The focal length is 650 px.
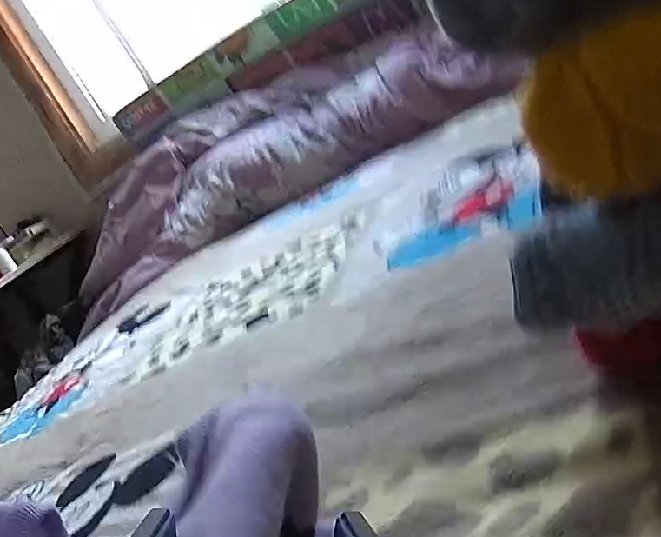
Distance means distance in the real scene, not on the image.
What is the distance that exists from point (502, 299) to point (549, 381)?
9.4 centimetres

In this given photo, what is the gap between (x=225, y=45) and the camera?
5.178 feet

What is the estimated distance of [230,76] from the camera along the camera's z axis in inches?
63.30

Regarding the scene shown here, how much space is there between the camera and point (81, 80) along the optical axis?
5.852 feet

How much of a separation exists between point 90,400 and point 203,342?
15.2 cm

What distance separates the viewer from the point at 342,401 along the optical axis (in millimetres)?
337

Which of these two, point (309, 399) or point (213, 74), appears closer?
point (309, 399)

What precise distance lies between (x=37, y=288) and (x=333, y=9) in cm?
127.3

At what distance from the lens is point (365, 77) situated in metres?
1.291

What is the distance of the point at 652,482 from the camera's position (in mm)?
176

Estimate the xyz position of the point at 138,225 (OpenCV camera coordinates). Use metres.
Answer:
(-0.453, -0.110, 1.498)

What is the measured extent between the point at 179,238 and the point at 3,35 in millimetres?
1007

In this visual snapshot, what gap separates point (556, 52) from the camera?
185 mm

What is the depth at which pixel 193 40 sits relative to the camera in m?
1.674

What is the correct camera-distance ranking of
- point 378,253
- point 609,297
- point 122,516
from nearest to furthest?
point 609,297 < point 122,516 < point 378,253

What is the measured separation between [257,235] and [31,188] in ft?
3.776

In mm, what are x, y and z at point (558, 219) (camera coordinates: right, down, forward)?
(79, -19, 217)

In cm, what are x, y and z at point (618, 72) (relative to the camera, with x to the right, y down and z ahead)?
(8.5, -5.9, 17.1)

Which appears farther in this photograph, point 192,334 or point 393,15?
point 393,15

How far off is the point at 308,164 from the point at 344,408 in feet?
3.205

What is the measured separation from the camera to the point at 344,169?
1233mm

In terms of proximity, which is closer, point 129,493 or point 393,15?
point 129,493

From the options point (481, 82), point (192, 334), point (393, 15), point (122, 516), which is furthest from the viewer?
point (393, 15)
